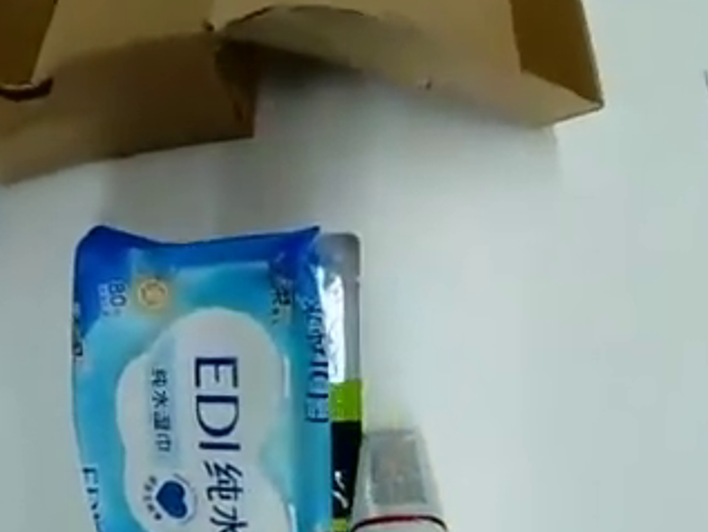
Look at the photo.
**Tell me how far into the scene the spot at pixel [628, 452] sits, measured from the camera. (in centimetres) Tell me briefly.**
Approximately 19.6 centimetres.

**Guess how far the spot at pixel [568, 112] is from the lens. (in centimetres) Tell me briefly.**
Roughly 19.0 centimetres.

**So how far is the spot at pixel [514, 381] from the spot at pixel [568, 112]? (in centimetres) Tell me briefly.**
12.6 centimetres or so.

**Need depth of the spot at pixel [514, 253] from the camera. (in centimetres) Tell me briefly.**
21.1 centimetres or so.

